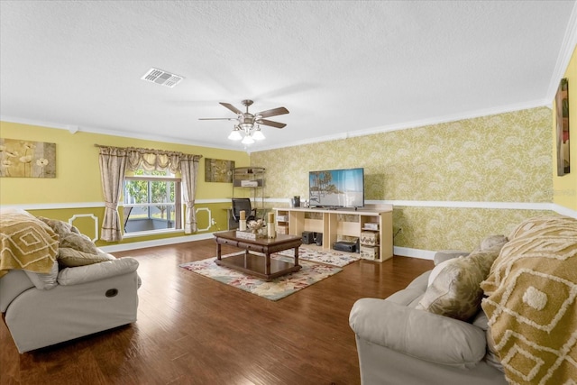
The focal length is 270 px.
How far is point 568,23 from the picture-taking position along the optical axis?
6.48 ft

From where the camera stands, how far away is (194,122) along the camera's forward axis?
15.4 ft

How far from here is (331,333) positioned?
89.1 inches

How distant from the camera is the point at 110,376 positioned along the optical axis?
1747mm

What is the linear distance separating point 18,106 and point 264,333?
14.9ft

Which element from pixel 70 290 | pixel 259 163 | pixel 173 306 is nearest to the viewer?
pixel 70 290

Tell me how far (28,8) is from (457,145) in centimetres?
506

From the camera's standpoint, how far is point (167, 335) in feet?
7.33

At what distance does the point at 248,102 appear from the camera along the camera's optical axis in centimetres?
348

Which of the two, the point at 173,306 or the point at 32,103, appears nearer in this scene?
the point at 173,306

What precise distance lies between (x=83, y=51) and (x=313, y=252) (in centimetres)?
422

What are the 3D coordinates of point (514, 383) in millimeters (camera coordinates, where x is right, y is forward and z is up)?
(790, 956, -668)

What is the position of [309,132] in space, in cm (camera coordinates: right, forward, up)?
(44, 565, 123)

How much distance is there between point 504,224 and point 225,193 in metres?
5.72

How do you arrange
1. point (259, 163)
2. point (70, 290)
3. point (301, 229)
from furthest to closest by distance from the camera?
1. point (259, 163)
2. point (301, 229)
3. point (70, 290)

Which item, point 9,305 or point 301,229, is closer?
point 9,305

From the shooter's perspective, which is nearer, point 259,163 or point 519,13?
point 519,13

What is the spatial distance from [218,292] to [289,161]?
4.05 meters

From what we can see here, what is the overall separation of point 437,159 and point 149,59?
428 centimetres

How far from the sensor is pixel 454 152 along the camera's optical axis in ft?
14.2

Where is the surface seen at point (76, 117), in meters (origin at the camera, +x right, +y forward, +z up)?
(-3.39, 4.36, 1.19)

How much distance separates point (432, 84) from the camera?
3.09 metres

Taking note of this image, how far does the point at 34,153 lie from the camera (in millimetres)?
4484
